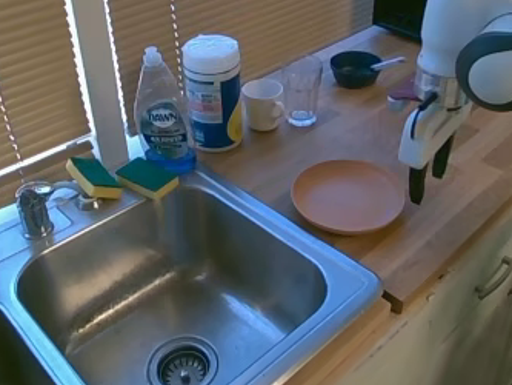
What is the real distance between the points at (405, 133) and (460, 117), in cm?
15.1
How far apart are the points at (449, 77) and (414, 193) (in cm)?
20.1
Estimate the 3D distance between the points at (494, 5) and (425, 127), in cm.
18.3
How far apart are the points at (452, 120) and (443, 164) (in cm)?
10.2
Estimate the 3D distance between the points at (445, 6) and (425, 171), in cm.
25.3
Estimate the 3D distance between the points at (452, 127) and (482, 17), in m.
0.199
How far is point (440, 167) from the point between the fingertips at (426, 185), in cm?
4.3
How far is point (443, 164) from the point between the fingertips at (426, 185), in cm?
4.7
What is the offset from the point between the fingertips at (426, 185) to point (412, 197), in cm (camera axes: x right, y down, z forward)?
-3.1, 1.5, -3.4
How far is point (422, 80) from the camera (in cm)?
87.6
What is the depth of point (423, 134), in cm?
84.5
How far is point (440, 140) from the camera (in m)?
0.911
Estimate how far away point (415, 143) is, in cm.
85.5
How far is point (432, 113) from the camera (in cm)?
86.2
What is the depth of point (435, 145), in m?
0.899
